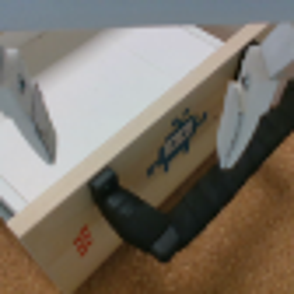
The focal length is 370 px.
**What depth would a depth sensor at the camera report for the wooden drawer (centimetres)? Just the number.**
28.2

